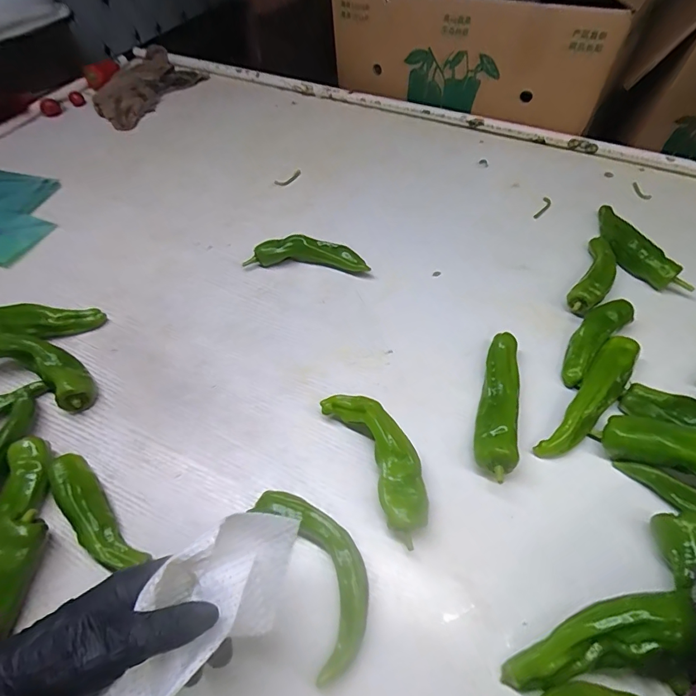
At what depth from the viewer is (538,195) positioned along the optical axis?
25.70 inches

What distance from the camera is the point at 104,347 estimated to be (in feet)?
1.798

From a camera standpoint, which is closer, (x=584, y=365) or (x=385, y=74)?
(x=584, y=365)

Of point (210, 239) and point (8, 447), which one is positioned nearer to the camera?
point (8, 447)

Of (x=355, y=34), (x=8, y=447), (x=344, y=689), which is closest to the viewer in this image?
(x=344, y=689)

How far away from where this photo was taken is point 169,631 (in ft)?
0.811

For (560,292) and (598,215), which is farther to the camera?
(598,215)

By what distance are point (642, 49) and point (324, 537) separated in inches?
35.00

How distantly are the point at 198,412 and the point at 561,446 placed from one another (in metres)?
0.379

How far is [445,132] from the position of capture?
0.756 metres

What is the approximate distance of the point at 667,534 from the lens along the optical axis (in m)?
0.345

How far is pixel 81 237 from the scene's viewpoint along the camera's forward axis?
728 mm

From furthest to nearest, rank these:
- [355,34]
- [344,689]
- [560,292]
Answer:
[355,34], [560,292], [344,689]

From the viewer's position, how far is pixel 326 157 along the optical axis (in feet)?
2.398

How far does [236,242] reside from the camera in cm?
65.2

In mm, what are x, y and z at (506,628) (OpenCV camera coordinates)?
(127, 224, 340)

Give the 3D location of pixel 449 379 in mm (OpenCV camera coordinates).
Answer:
(114, 35, 479)

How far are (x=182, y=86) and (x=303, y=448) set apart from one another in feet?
3.263

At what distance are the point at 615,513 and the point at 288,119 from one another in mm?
835

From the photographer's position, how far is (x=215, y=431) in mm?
464

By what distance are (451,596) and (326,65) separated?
1139 millimetres

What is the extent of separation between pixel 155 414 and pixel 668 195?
778 mm

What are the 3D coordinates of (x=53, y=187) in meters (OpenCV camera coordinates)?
(-0.533, -0.291, 0.773)
